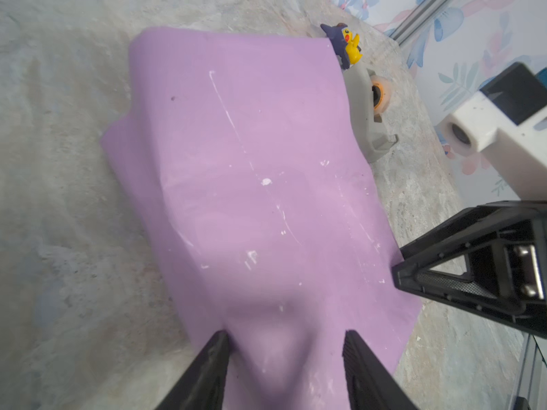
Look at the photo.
How far is the grey tape dispenser at (370, 117) located from the yellow toy at (351, 46)?
127 millimetres.
Checking: how far is the spot at pixel (33, 130) from my camera right now?
145 millimetres.
checking depth order, the grey tape dispenser at (370, 117) or the yellow toy at (351, 46) nearer the camera?
The grey tape dispenser.
Depth-wise, which is further back, the spot at pixel (271, 67) or the spot at pixel (326, 366)?
The spot at pixel (271, 67).
